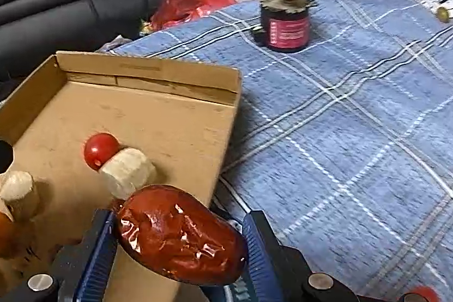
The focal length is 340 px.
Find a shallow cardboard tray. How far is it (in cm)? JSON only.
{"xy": [164, 84], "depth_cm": 32.4}
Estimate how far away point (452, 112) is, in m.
0.259
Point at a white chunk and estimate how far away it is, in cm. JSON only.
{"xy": [127, 172], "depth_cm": 22.6}
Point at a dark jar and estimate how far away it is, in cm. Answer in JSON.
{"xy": [284, 24], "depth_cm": 33.7}
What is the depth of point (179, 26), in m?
0.419
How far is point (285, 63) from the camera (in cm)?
34.6
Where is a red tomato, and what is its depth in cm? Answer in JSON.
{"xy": [100, 150], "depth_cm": 24.8}
